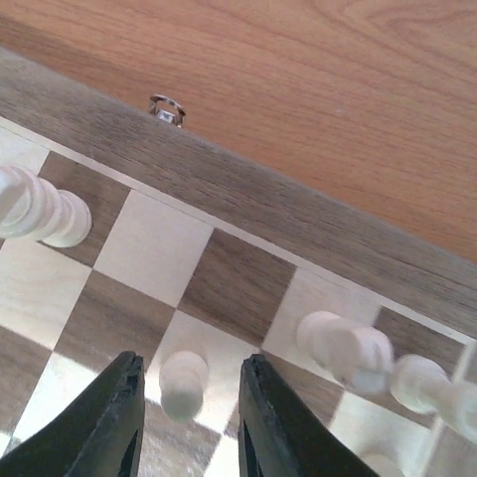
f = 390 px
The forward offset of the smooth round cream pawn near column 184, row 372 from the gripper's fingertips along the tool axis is 1.4cm.
